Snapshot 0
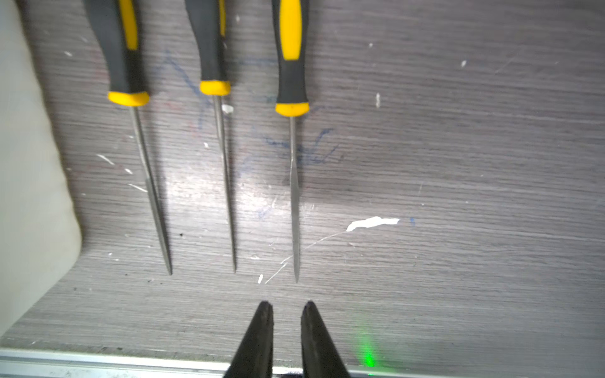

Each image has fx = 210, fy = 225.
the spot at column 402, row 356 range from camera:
0.191 metres
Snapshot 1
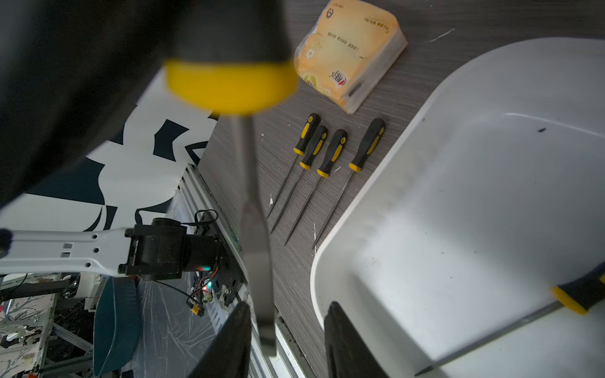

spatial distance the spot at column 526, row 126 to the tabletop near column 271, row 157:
0.309 metres
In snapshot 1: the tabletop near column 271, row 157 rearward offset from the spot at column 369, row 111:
0.115 metres
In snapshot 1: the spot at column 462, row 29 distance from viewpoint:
0.216 metres
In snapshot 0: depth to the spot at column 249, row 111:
0.113 metres
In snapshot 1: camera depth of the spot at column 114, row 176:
0.542 metres
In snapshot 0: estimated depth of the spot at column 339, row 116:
0.112 metres
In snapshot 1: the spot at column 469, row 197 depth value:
0.180 metres
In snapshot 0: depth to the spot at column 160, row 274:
0.160 metres
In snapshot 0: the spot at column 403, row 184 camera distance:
0.126 metres
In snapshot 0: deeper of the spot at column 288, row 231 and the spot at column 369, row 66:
The spot at column 288, row 231
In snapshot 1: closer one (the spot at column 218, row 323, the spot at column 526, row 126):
The spot at column 526, row 126
